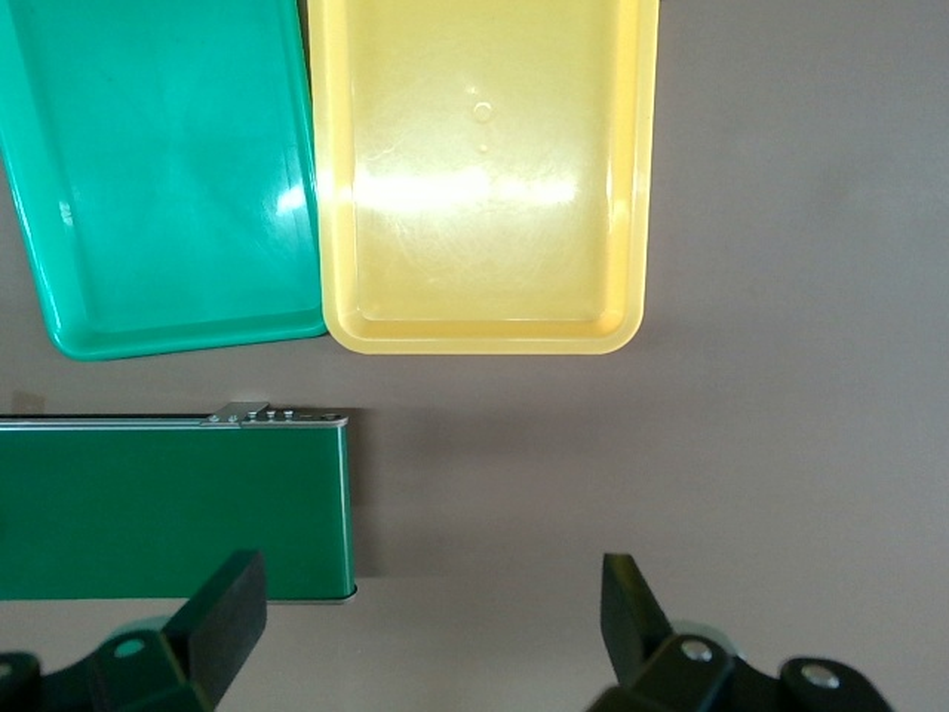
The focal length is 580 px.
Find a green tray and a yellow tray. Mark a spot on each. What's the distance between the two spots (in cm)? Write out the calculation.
Green tray: at (156, 144), depth ≈ 47.5 cm
Yellow tray: at (485, 125), depth ≈ 47.0 cm
Gap across the image ≈ 27.5 cm
Depth gap = 47.5 - 47.0 = 0.5 cm
Total distance = √(gap across the image² + depth gap²) = √(27.5² + 0.5²) = 27.5 cm
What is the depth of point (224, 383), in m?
0.515
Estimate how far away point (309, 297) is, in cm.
49.8
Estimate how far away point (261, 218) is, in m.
0.486
